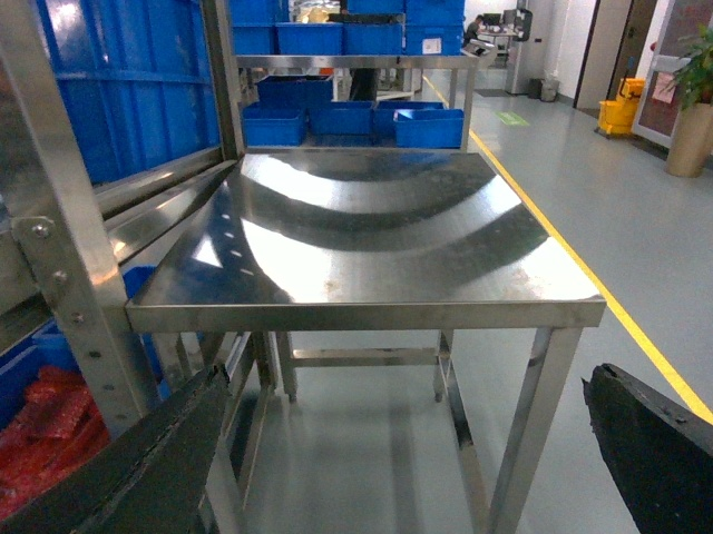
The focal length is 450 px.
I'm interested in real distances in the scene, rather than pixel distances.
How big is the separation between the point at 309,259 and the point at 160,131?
1.424ft

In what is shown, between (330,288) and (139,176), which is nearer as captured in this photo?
(330,288)

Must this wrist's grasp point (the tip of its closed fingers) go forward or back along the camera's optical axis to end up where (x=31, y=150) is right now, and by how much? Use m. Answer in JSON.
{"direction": "forward", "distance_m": 0.259}

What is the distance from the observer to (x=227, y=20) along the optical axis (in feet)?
2.940

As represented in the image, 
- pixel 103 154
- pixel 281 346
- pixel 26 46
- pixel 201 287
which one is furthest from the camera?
pixel 281 346

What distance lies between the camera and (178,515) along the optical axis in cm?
8.0

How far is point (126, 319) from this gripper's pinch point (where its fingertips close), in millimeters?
485

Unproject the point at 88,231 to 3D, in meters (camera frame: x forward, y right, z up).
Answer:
(0.428, -0.264, 0.043)

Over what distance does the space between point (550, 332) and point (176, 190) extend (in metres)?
0.582

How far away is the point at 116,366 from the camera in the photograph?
1.618ft

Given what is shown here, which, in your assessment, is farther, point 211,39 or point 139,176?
point 211,39

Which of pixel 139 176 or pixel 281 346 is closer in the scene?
pixel 139 176

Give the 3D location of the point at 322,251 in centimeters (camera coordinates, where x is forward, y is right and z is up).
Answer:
(62.4, -5.8, 3.4)

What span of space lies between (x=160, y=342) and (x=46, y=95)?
0.280 meters

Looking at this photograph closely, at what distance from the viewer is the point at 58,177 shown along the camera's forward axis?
385mm

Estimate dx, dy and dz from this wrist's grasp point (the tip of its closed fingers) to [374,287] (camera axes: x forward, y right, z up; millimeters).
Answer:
(438, 4, 9)

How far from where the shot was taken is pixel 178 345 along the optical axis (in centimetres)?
53.1

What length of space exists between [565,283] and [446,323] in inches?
6.15

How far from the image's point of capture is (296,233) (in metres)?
0.678

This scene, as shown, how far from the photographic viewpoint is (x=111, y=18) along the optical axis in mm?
658

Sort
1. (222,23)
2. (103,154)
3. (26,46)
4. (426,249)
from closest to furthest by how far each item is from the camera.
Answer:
(26,46) → (426,249) → (103,154) → (222,23)

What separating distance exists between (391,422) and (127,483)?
53.87 inches

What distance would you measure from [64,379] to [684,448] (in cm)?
112.6

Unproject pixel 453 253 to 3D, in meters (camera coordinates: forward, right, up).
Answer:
(0.614, 0.123, 0.032)

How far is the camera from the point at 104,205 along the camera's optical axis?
0.555m

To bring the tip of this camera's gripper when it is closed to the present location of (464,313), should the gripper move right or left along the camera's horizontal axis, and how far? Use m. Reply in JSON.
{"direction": "right", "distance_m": 0.105}

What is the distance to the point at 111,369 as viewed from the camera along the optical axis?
1.623 feet
